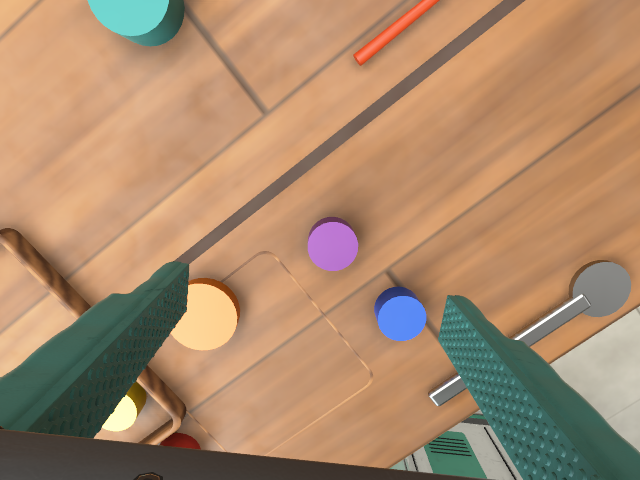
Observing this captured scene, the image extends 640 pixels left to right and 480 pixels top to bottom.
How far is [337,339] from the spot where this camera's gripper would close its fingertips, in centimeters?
11.1

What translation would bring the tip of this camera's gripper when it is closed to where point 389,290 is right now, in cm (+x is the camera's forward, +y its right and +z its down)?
(9.0, 4.9, 0.5)

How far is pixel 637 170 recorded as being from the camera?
0.28m

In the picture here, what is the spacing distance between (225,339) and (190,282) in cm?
4.5

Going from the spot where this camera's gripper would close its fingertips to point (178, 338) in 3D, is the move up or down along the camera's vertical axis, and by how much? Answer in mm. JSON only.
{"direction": "down", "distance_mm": 37}

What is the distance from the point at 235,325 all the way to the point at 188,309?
33 mm

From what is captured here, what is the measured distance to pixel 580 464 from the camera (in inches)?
4.04

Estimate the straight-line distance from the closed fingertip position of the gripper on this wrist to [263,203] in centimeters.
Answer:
10.1

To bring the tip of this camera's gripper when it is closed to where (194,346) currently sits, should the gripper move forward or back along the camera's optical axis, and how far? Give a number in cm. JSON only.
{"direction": "forward", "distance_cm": 8.9}

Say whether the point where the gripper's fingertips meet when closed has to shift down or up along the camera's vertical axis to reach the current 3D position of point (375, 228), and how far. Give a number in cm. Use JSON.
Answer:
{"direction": "up", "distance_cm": 3.7}

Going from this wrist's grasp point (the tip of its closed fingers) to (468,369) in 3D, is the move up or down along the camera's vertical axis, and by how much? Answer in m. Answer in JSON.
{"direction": "down", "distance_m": 0.021}

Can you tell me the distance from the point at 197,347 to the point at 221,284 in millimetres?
46

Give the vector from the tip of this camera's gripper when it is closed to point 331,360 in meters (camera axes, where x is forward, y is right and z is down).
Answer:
(0.106, 0.010, 0.057)

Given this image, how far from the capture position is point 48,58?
0.26 m

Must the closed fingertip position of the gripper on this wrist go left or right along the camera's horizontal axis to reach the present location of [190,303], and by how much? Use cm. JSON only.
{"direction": "left", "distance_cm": 8.4}

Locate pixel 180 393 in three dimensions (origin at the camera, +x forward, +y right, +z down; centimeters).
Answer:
(31.7, -10.2, 11.2)

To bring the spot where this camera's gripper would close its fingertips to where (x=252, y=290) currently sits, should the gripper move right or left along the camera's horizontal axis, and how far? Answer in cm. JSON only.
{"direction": "left", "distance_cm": 4.5}

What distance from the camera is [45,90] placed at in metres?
0.27

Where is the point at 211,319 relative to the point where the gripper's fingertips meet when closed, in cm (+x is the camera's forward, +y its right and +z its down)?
(8.5, -7.1, 2.3)

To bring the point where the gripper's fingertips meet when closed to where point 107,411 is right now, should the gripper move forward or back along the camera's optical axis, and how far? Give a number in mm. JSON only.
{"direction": "back", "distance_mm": 82}
